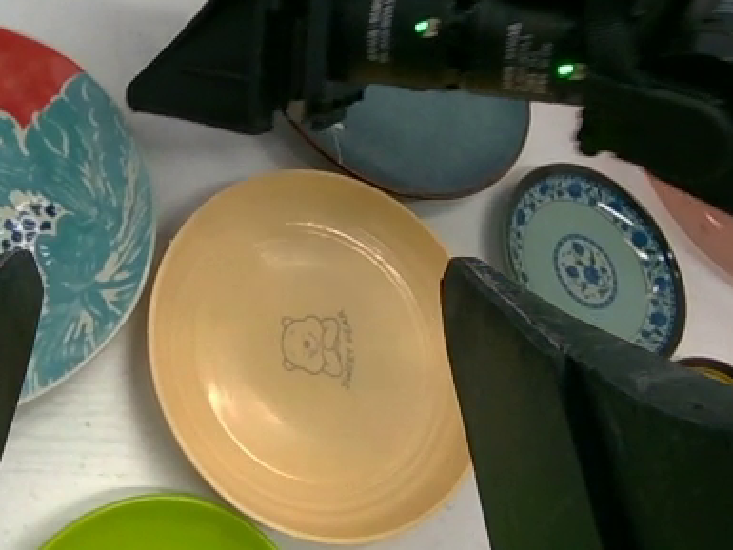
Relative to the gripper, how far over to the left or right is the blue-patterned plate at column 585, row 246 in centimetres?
right 22.9
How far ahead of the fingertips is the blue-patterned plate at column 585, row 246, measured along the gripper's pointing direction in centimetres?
21.9
